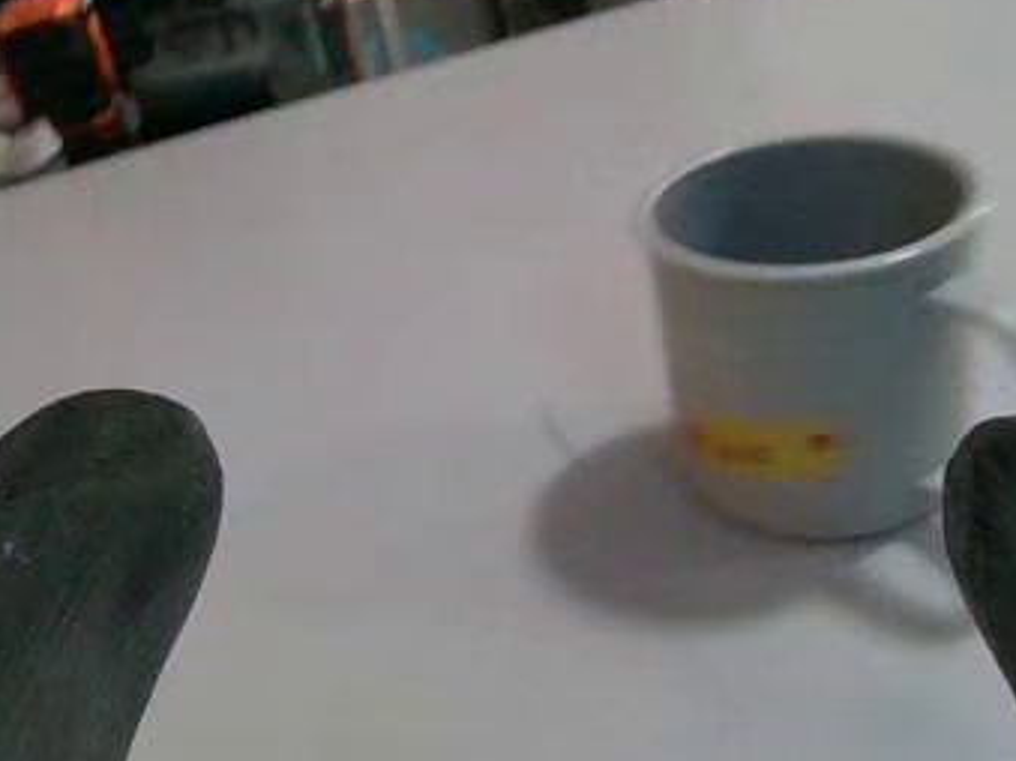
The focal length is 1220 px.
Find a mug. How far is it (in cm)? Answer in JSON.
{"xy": [822, 331], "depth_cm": 25.6}
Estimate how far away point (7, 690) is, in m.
0.067
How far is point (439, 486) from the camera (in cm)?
35.0
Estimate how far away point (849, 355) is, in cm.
25.8
